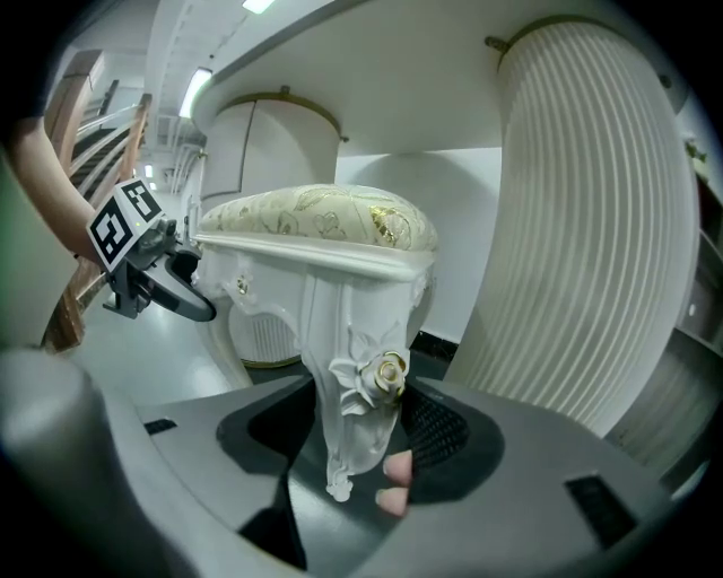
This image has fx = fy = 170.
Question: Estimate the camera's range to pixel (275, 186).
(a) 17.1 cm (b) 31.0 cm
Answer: (b) 31.0 cm

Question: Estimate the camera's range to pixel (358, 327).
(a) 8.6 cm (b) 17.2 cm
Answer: (a) 8.6 cm

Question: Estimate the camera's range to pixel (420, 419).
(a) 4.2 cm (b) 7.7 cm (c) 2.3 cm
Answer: (b) 7.7 cm

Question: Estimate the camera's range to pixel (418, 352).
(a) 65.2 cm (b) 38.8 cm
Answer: (a) 65.2 cm

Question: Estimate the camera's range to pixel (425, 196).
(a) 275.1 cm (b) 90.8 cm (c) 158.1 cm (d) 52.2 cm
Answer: (d) 52.2 cm

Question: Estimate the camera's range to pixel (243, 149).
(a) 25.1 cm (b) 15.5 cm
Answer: (a) 25.1 cm

